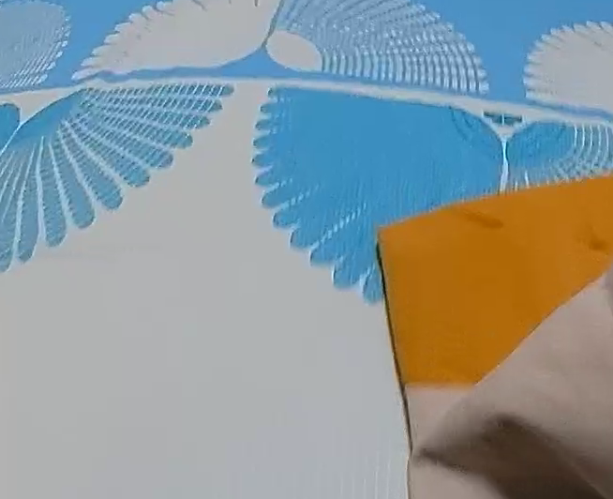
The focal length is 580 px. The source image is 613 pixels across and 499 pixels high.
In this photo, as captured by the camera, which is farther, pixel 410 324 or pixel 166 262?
pixel 166 262

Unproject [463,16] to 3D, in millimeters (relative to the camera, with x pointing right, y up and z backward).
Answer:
(99, 170, -379)

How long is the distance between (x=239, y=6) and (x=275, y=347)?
0.285 meters

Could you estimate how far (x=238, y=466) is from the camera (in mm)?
192

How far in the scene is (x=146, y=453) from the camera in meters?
0.198

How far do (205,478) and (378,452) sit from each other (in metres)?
0.063

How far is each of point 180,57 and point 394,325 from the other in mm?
248

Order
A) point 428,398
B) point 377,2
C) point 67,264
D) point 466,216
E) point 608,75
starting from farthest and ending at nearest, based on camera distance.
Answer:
point 377,2 → point 608,75 → point 67,264 → point 466,216 → point 428,398

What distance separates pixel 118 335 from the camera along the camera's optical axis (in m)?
0.231

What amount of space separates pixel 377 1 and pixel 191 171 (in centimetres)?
20.4

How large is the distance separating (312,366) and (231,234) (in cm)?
7.6

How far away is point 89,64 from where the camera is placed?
0.370m

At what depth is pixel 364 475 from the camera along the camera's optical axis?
186 millimetres

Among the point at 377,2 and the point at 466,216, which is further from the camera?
the point at 377,2

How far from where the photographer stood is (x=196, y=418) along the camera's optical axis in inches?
8.06

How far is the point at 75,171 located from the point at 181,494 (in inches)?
7.41

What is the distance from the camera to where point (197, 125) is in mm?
311

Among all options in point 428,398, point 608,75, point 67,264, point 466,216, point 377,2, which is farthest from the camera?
point 377,2

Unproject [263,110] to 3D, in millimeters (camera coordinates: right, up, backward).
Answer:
(-26, 77, -314)

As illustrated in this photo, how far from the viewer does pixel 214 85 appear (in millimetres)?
334

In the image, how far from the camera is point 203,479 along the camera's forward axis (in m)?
0.190

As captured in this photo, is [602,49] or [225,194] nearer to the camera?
[225,194]

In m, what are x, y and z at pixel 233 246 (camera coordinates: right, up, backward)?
(-0.032, 0.002, -0.254)
